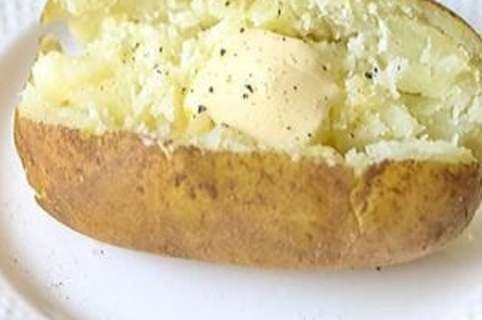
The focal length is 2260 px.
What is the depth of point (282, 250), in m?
0.550
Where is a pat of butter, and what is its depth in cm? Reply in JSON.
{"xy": [265, 88], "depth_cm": 54.9}
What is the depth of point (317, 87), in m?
0.551
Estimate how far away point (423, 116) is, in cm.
55.8
